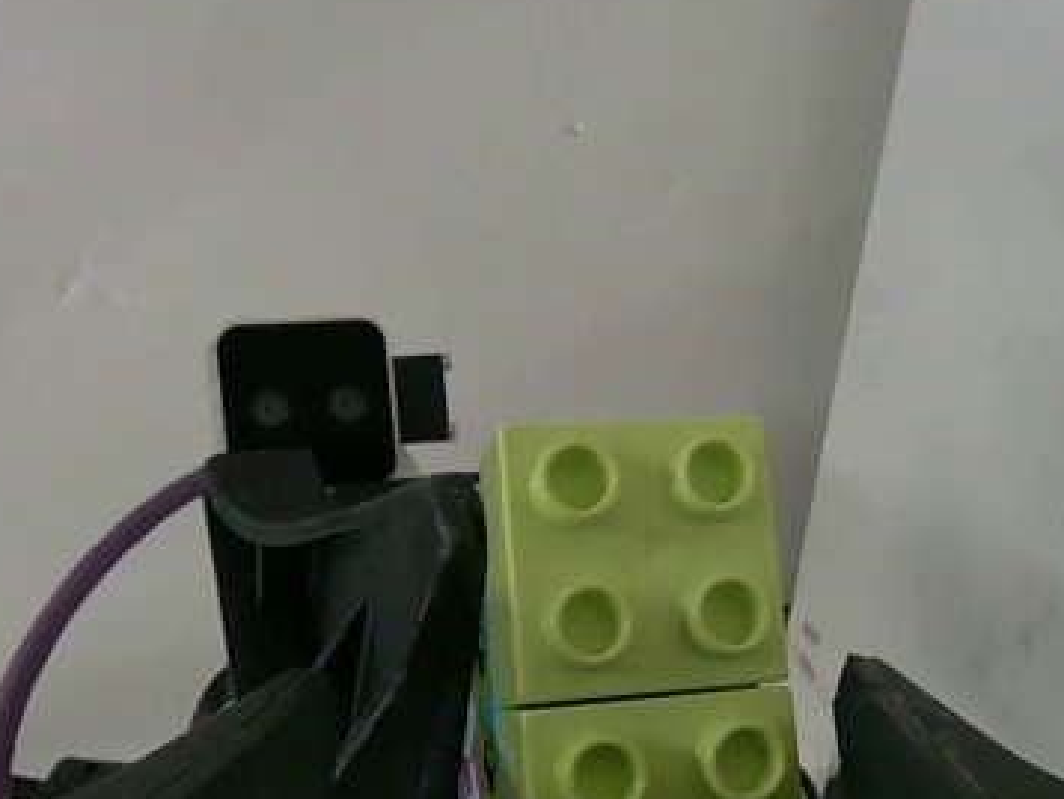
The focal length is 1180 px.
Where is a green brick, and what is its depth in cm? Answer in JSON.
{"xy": [631, 527], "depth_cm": 13.4}
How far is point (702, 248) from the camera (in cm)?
71.1
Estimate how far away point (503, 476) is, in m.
0.133
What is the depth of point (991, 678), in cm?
44.3
